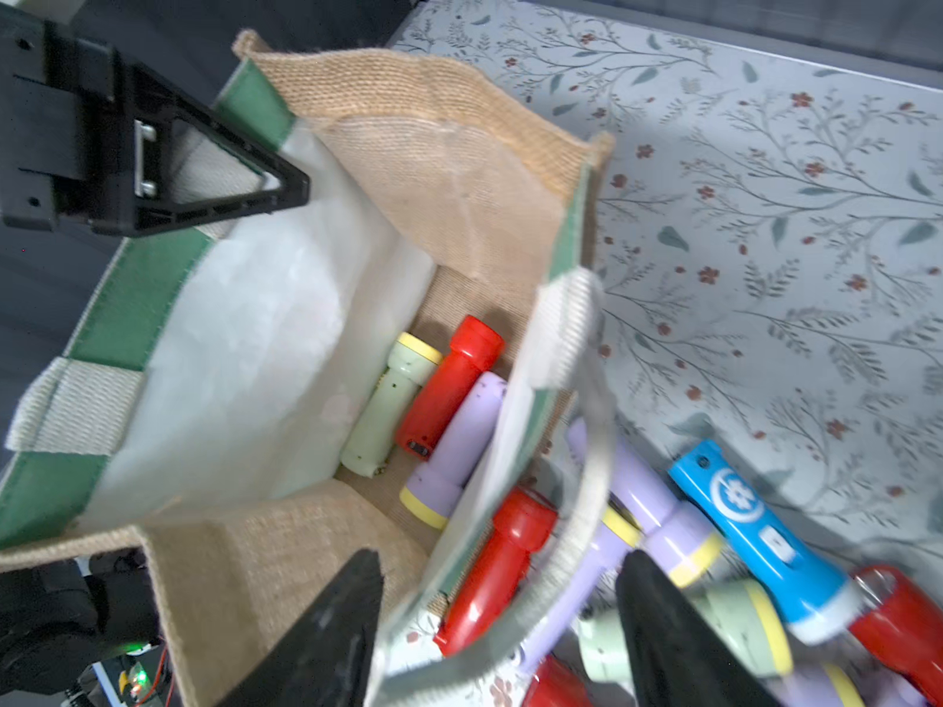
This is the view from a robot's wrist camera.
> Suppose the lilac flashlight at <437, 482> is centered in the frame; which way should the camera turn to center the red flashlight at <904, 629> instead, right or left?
Right
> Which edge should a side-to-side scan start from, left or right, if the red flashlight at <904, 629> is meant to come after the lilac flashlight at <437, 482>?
Left
